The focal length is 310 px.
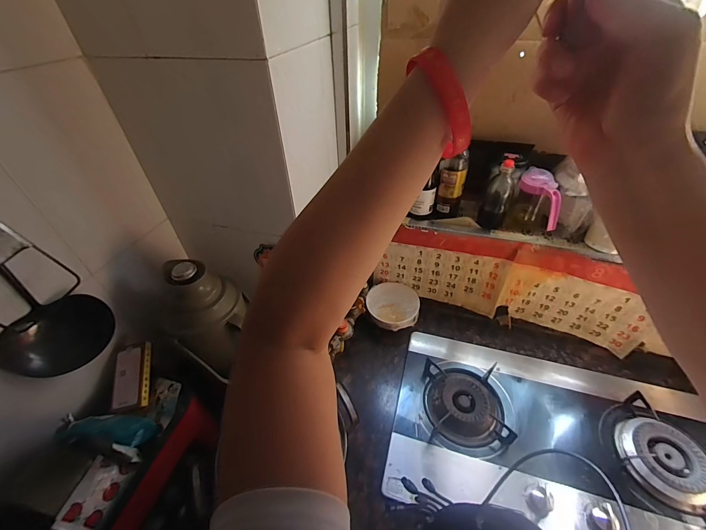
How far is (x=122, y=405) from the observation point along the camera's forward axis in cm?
51.3

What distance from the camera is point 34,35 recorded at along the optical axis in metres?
0.409

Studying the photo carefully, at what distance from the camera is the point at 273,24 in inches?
15.78

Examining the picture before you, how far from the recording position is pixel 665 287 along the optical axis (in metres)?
0.212

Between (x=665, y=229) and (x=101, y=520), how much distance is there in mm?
701

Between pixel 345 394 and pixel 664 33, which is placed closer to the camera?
pixel 664 33

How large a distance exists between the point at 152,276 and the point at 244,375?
1.714 feet

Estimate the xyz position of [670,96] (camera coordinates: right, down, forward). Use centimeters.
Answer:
(17.2, -9.2, 16.7)

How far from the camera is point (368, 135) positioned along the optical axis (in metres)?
0.213

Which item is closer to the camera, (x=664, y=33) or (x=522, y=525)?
(x=664, y=33)

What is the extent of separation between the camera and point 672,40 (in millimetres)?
158

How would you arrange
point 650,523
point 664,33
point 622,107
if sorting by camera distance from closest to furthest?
point 664,33 < point 622,107 < point 650,523

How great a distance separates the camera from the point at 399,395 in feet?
2.420

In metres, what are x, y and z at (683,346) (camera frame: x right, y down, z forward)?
(0.241, 0.060, 0.224)

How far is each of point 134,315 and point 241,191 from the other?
32.8cm

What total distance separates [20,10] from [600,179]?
2.193ft

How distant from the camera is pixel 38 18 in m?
0.405

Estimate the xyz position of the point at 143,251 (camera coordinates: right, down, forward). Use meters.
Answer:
(-0.413, -0.027, 0.604)

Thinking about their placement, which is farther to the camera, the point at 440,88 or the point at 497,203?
the point at 497,203

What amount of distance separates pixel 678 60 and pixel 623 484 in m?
0.758

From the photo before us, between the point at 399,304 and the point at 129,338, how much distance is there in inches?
24.40

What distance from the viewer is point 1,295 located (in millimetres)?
377

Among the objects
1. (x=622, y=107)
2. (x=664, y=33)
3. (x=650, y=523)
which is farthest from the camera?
(x=650, y=523)
